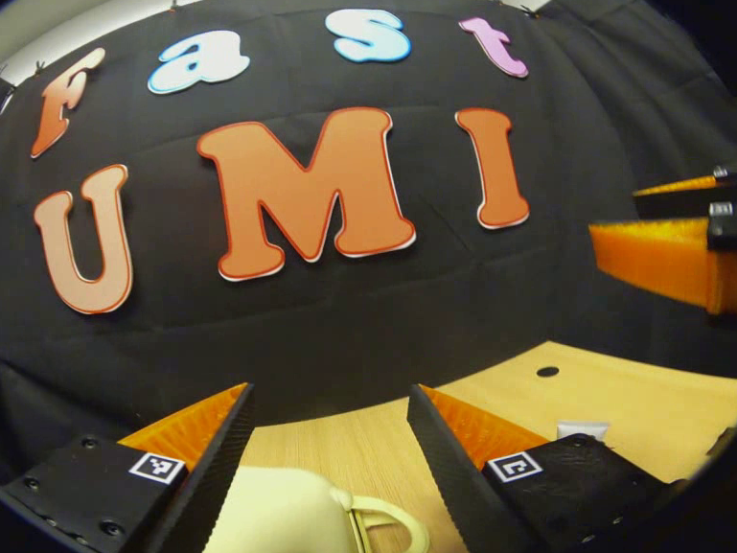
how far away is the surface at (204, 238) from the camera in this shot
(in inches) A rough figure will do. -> Somewhere near 20 in.
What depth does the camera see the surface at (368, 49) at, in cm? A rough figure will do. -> About 54 cm.
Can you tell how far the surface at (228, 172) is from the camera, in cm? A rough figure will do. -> Somewhere near 50 cm.
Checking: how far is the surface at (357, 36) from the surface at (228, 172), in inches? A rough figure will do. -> I'd say 20 in.
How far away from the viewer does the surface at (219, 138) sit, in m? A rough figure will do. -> Roughly 0.48 m.
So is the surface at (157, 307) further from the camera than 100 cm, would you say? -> no
